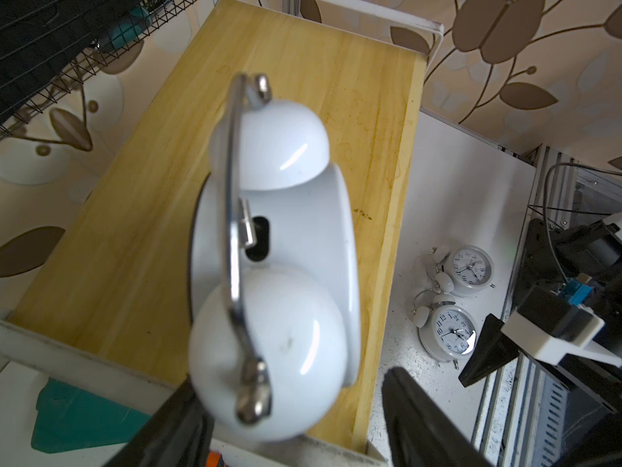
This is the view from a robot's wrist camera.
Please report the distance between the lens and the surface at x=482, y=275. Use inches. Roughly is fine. 19
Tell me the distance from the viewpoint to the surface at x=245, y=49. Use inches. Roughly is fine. 9
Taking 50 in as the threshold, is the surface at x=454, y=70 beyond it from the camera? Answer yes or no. no
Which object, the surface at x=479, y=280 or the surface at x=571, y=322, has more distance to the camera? surface at x=479, y=280
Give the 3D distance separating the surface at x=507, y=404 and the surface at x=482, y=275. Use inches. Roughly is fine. 8
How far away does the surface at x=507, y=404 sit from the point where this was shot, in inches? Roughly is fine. 18
